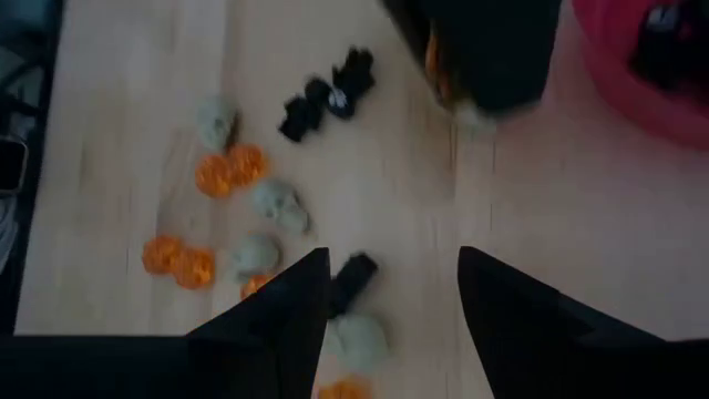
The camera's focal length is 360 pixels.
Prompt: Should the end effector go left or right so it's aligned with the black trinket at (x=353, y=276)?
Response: left

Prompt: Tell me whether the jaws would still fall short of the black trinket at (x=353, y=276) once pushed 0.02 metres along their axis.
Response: yes

